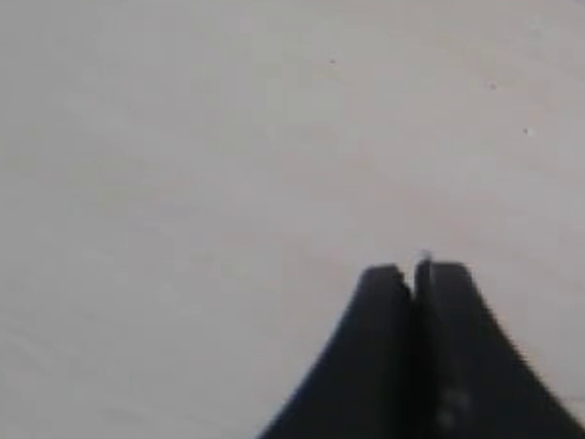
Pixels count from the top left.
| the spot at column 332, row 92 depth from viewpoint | 48.0 cm. |
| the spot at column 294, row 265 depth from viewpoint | 38.8 cm. |
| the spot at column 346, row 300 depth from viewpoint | 38.1 cm. |
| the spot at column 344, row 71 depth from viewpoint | 49.5 cm. |
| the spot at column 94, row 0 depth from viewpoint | 48.8 cm. |
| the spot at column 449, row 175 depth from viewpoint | 45.4 cm. |
